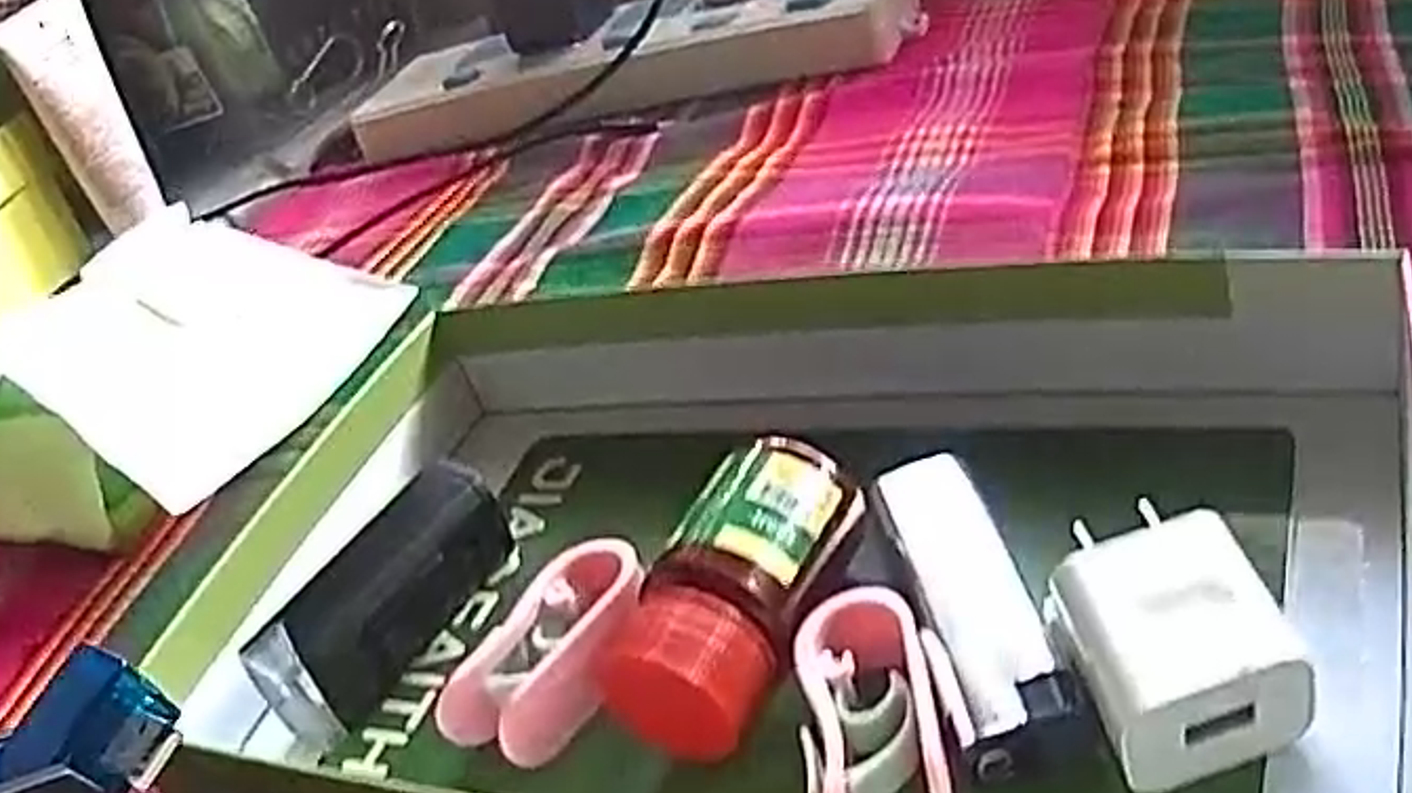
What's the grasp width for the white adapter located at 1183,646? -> ~3.3 centimetres
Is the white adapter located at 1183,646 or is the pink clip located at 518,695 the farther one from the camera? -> The pink clip
